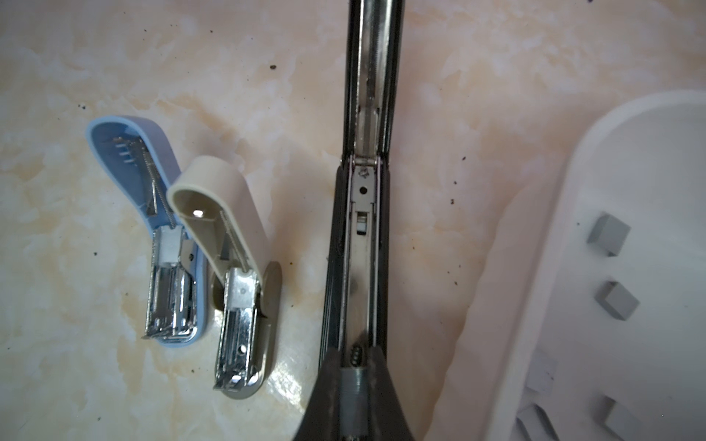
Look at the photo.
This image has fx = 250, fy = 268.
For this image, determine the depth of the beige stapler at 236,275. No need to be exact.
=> 12 centimeters
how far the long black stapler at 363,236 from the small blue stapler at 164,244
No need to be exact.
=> 11 centimeters
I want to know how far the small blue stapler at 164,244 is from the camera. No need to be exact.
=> 13 centimeters
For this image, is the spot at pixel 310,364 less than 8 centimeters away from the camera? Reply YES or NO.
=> NO
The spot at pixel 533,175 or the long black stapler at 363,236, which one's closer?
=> the long black stapler at 363,236
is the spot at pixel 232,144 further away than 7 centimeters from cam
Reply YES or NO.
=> YES
